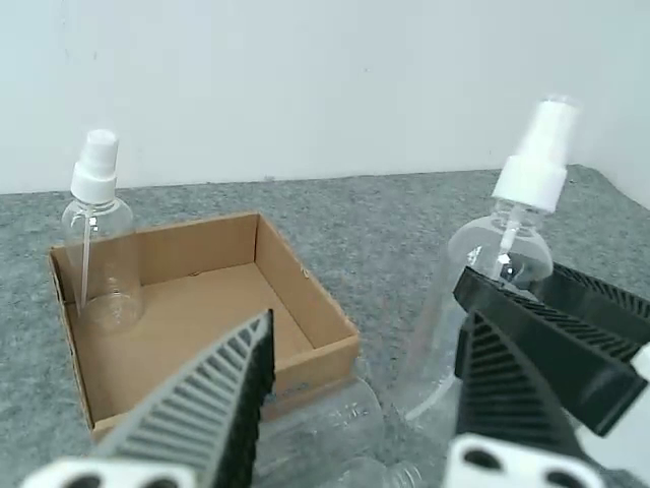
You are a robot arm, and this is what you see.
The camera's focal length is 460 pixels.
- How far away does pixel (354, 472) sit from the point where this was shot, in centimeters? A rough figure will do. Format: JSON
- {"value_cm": 27}
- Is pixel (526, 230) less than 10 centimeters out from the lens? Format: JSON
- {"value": false}
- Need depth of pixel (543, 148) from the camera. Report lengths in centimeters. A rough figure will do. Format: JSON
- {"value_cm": 17}
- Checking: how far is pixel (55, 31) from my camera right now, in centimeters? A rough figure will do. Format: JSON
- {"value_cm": 38}
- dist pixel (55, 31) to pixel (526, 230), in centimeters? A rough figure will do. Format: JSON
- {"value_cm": 40}
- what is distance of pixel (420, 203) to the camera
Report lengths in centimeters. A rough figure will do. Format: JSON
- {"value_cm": 56}
